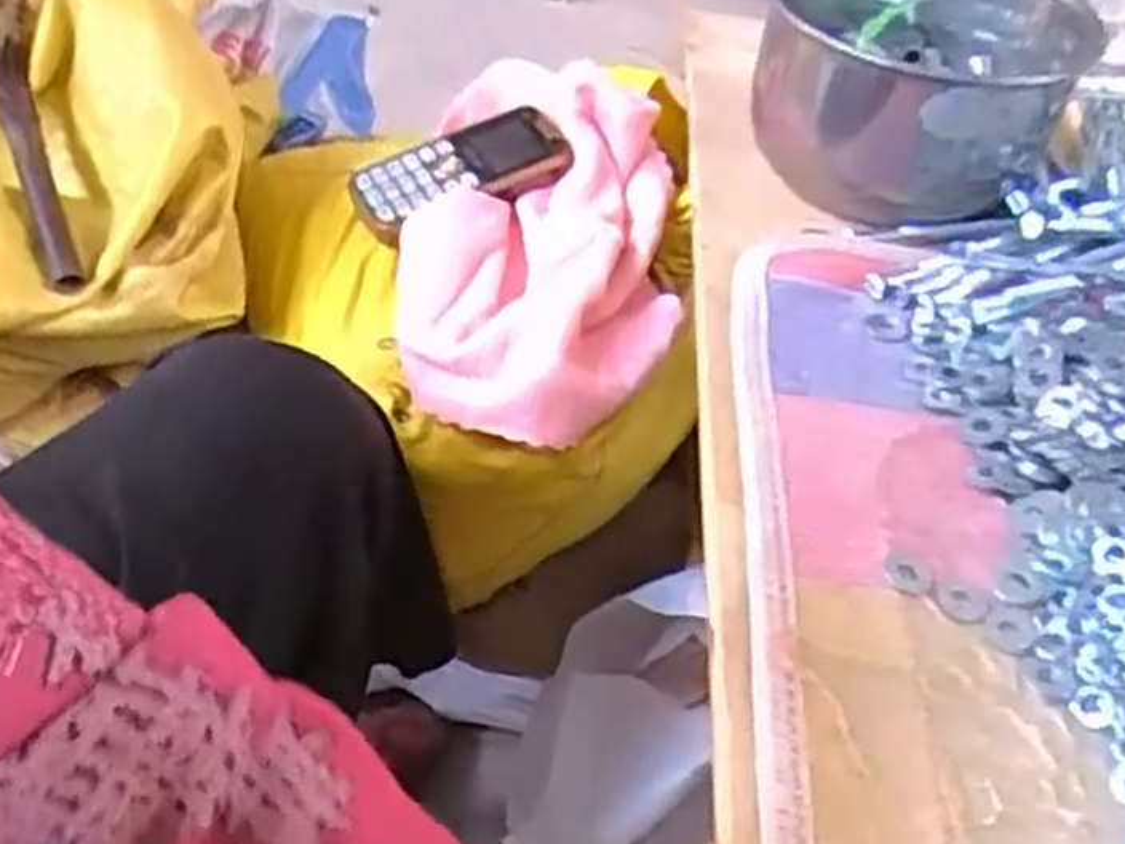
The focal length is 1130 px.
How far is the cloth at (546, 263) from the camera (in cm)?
64.3
